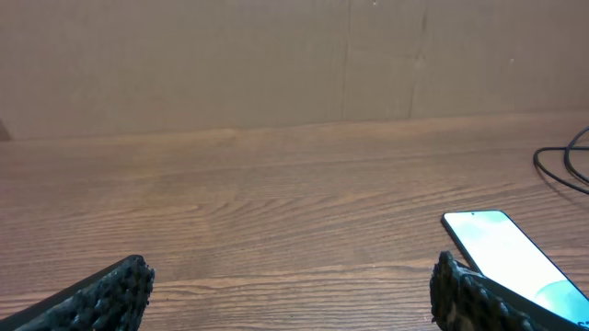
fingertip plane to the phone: 16.0 cm.
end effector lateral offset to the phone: 21.0 cm to the right.
